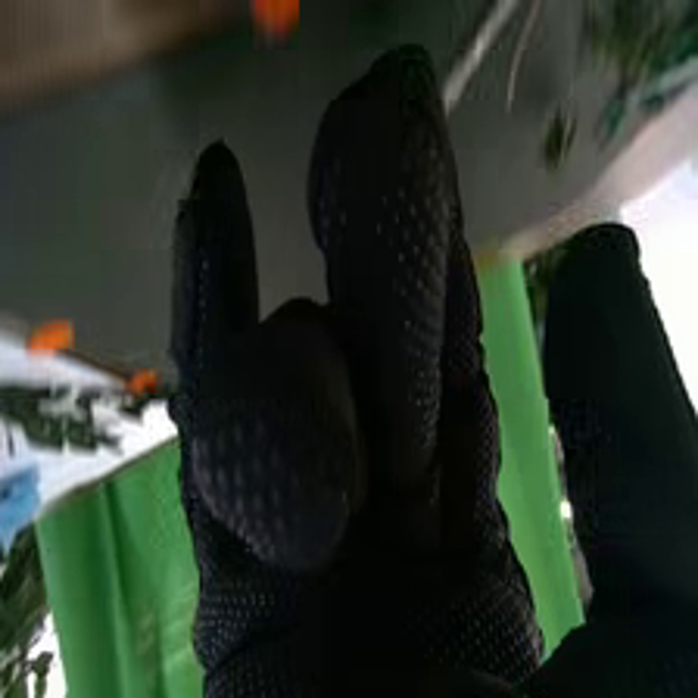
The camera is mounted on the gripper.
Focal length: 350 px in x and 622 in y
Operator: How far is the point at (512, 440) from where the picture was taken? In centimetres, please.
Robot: 146.8cm
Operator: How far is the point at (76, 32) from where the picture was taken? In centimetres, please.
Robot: 7.4cm
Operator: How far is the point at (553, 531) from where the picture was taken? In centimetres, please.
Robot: 141.8cm
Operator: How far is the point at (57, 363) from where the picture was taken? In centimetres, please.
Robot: 17.3cm
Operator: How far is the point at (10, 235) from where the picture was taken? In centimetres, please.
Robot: 10.4cm
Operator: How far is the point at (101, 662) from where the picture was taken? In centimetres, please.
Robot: 115.9cm
